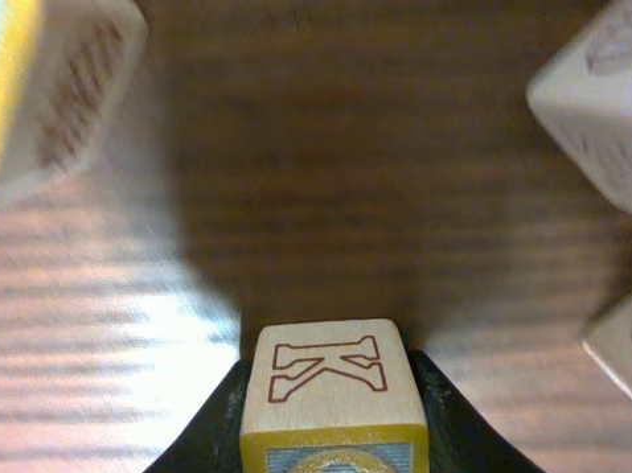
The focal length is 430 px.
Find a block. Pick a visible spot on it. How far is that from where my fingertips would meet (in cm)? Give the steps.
Where the fingertips would meet: at (318, 393), depth ≈ 9.5 cm
Block: at (333, 420), depth ≈ 7.1 cm
Ahead = object depth - fingertip depth = 7.1 - 9.5 = -2.4 cm
Right of the fingertips ≈ 0.3 cm
Down from the fingertips ≈ -0.4 cm
Distance = √(ahead² + right² + down²) = √((-2.4)² + 0.3² + (-0.4)²) = 2.5 cm
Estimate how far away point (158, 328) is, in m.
0.093
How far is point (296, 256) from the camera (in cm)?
8.7
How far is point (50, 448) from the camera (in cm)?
10.5
